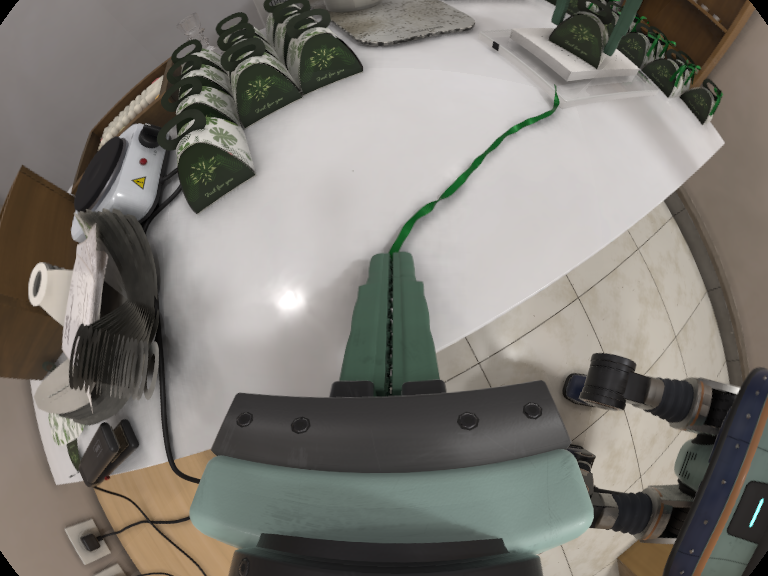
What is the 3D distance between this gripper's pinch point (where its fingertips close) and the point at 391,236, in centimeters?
2.8

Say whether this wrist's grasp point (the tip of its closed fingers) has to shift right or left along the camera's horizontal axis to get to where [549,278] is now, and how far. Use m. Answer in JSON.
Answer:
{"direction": "right", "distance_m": 0.109}

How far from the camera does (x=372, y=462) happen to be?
4.7 centimetres

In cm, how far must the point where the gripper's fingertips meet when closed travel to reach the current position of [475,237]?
6.2

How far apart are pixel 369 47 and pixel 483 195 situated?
0.785ft

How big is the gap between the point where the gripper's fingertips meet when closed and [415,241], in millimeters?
29

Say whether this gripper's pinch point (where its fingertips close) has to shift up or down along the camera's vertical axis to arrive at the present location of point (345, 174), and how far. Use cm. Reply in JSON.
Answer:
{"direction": "up", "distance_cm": 7.3}

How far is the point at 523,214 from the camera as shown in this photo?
18.2cm

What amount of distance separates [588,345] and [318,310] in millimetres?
1015

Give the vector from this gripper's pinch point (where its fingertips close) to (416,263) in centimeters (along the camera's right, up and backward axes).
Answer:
(1.6, 0.2, -1.3)

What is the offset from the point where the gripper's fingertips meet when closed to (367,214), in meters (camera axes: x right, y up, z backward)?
(-0.017, 0.038, -0.024)

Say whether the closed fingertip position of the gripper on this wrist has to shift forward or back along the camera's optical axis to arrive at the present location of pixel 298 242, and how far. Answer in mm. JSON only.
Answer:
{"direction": "forward", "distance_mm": 25}

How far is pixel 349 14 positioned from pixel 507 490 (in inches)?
19.23

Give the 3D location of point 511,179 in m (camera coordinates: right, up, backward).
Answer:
(0.098, 0.083, -0.189)

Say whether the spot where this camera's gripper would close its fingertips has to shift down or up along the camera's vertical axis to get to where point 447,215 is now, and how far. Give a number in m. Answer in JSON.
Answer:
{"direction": "up", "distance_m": 0.037}

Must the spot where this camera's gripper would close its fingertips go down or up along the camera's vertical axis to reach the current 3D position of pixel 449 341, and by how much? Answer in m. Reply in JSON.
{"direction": "down", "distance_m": 0.047}

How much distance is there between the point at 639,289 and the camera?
820 millimetres

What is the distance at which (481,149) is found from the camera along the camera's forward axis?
0.646 ft

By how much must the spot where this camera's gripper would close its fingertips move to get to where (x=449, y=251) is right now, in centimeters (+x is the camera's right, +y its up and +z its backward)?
(3.8, 1.0, -1.3)

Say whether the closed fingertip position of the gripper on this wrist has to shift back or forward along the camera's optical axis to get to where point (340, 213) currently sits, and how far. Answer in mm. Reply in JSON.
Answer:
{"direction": "forward", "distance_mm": 27}
